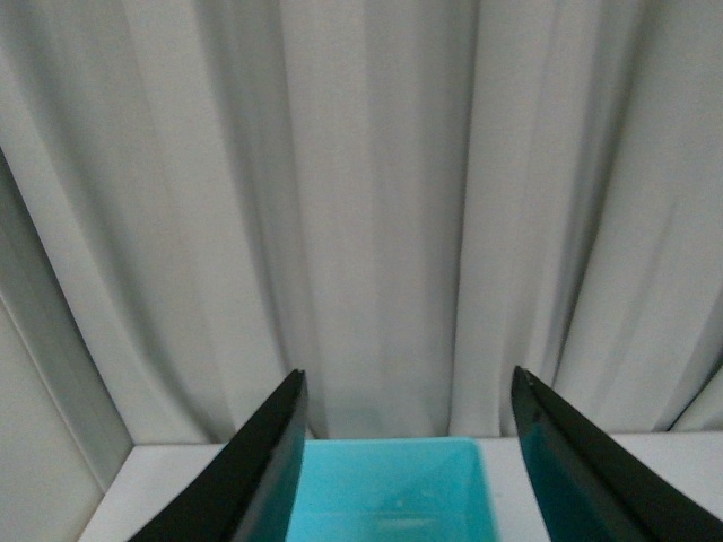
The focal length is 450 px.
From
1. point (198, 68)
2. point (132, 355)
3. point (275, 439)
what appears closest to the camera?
point (275, 439)

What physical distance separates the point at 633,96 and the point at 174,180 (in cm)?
35.1

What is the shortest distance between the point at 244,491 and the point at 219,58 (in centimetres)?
32.7

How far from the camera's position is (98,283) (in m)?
0.390

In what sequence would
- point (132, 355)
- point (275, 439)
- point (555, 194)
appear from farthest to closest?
point (132, 355)
point (555, 194)
point (275, 439)

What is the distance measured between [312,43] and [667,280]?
34.9cm

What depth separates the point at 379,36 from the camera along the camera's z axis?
0.302 m

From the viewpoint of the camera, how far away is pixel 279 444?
7.7 centimetres

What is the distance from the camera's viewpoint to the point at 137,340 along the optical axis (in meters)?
0.438

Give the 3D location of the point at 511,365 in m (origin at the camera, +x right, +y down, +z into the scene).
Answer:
(0.154, 0.090, 0.461)

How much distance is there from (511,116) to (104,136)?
1.024 feet

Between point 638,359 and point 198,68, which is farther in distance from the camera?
point 638,359

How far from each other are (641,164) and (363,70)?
0.218 metres

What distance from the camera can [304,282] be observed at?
40.8 centimetres

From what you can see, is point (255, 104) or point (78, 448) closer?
point (255, 104)

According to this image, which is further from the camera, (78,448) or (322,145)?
(78,448)

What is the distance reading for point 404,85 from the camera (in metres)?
0.322

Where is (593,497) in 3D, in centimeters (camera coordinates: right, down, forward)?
(3.6, 3.4, 7.0)

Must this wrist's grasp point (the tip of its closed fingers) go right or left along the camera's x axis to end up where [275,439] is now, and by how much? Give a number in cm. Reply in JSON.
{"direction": "left", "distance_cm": 2.3}

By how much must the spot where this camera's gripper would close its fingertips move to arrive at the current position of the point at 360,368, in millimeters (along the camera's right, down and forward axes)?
(-9, 71, 358)

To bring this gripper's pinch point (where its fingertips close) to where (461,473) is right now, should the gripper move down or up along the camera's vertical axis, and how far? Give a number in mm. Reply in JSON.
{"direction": "down", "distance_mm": 162}

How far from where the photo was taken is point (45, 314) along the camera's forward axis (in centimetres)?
41.9

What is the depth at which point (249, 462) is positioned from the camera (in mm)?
70

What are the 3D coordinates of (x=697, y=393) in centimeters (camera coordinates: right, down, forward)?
(37.1, 12.8, 49.2)

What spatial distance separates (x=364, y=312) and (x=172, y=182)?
0.196 m

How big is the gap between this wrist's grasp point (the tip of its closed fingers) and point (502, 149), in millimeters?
269

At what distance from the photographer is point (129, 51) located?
325 mm
